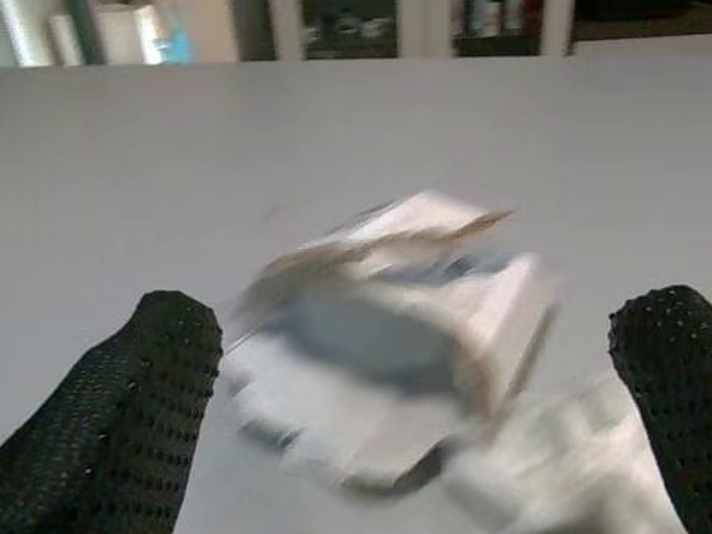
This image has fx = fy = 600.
| the smaller white wad seen at (586, 493) behind the surface at (696, 518) (depth) | 9.3cm |
| range to the surface at (284, 236) | 32.9cm |
| the surface at (378, 367) vs the surface at (686, 306) depth delta | 13.4cm |
| dist the surface at (525, 353) to the smaller white wad seen at (586, 493) | 6.6cm |
| dist the surface at (696, 518) to the surface at (686, 306) | 3.0cm |
